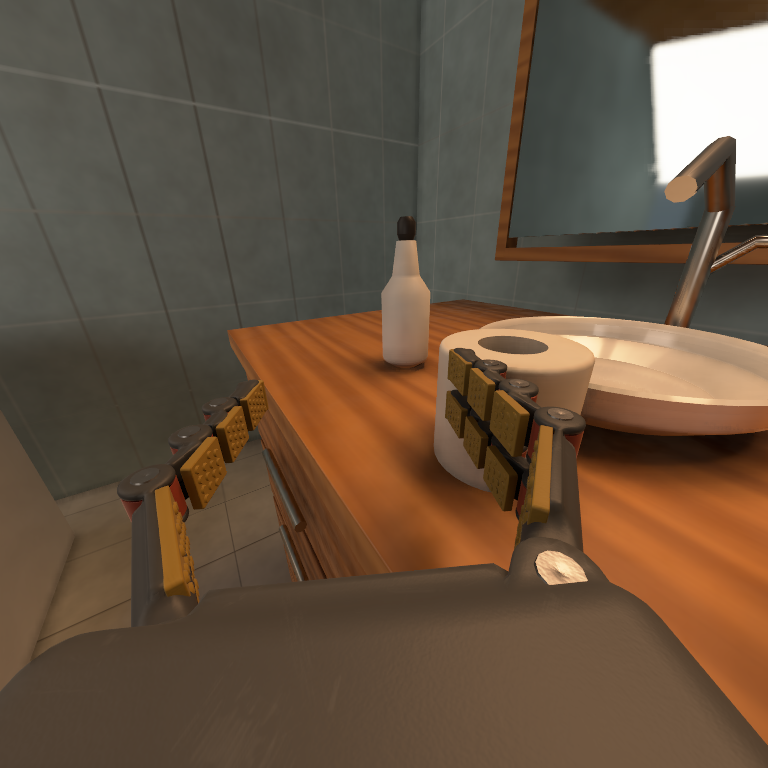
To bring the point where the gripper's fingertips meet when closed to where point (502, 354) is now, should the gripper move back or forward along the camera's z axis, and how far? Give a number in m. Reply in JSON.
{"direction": "forward", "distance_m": 0.033}

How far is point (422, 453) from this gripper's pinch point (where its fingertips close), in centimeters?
11.5

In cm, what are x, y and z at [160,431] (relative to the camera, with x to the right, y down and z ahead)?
(-114.7, 24.4, 155.9)

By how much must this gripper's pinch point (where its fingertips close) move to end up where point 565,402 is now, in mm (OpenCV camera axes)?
(125, 4, 18)

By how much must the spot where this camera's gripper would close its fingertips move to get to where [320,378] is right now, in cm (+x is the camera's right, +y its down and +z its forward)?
(-7.3, -1.5, 25.0)

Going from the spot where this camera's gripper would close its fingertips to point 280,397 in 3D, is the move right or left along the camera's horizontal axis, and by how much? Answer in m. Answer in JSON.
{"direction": "left", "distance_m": 0.110}

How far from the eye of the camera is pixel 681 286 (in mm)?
417

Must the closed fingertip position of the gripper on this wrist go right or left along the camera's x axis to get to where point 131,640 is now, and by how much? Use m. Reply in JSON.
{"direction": "left", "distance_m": 0.020}

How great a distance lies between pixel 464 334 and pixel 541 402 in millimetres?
89

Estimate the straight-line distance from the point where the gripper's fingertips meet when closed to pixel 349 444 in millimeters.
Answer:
117

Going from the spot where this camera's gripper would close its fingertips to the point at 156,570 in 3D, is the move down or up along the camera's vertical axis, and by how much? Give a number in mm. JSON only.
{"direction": "down", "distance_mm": 34}

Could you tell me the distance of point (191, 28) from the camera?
3.811 ft

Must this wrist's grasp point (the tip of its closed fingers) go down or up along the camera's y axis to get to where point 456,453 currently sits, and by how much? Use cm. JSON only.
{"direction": "down", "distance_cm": 4.4}

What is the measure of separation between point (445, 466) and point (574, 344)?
0.130m

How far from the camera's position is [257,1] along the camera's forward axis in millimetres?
1232

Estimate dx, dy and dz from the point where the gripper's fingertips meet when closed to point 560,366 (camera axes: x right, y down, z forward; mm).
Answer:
(118, -18, 11)

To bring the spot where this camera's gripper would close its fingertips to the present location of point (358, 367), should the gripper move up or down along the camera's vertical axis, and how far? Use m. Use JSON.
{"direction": "up", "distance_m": 0.032}

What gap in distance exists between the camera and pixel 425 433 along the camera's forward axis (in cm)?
28.7

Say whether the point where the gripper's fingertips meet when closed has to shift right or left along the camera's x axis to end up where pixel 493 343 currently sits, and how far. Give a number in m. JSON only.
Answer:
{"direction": "right", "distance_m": 0.103}

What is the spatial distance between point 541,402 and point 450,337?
87mm
